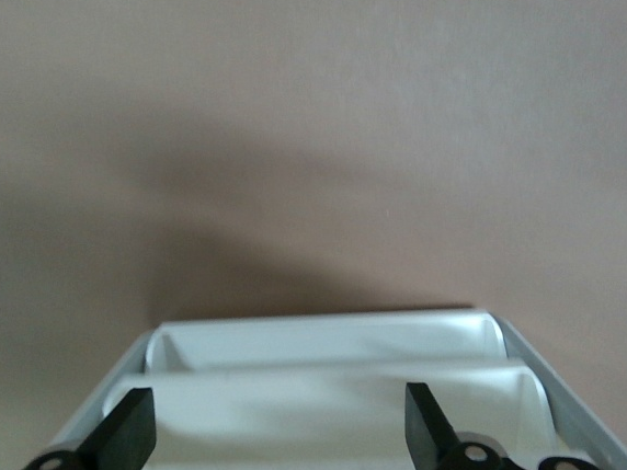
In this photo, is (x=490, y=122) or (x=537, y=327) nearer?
(x=490, y=122)

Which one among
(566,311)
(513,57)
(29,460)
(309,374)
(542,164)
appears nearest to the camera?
(309,374)

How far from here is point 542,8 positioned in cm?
27.2

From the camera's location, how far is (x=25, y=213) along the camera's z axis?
313mm

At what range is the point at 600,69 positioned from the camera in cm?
28.2

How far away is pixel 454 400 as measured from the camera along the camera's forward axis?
0.258 metres

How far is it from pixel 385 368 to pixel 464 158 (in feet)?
0.508

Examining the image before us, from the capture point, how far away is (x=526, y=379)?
0.813 feet

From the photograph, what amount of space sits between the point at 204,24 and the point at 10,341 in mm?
296

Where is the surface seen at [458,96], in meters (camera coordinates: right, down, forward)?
(0.099, -0.094, 0.288)

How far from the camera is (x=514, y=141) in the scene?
296 mm

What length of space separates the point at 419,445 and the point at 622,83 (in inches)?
11.26

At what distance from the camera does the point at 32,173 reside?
0.304 meters

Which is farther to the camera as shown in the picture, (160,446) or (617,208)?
(617,208)

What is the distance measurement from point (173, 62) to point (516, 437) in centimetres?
32.7

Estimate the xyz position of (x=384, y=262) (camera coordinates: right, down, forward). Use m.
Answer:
(0.054, 0.021, 0.323)

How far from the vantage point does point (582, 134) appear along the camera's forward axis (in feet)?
0.966

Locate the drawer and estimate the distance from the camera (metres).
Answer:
[329, 387], 0.259 metres
